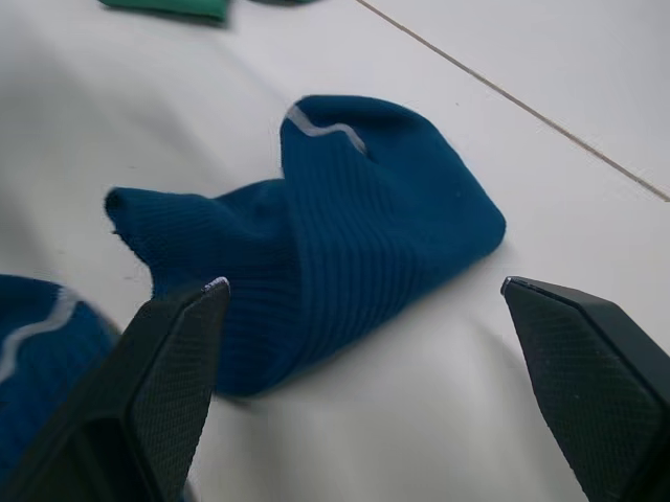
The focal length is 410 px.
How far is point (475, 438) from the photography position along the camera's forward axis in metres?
0.108

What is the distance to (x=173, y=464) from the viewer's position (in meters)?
0.068

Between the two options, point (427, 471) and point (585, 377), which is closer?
point (585, 377)

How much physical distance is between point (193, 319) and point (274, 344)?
36 millimetres

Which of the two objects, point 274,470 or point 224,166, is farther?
point 224,166

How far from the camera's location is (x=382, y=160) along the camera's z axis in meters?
0.159

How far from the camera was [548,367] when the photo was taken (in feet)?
0.279

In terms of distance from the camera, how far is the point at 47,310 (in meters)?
0.119

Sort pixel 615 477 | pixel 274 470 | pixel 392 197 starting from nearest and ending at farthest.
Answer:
pixel 615 477 → pixel 274 470 → pixel 392 197

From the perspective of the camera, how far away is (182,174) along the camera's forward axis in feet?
0.553

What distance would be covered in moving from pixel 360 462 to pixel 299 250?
5.8cm

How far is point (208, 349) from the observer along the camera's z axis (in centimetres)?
8.6

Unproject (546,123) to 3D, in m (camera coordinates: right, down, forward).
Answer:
(0.104, -0.061, 0.200)

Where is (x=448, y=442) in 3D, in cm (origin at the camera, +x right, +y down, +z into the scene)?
(3.0, 5.2, 10.8)

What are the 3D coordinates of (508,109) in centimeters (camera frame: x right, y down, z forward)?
(8.8, -7.1, 20.7)

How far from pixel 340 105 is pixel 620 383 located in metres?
0.137

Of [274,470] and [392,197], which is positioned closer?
[274,470]

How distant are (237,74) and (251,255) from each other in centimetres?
13.8

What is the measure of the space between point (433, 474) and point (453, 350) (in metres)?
0.035

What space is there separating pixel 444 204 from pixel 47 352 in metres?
0.129

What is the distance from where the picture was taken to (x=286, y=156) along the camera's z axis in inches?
5.82

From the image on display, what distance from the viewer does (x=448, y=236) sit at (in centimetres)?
13.3

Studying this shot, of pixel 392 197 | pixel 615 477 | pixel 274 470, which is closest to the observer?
pixel 615 477
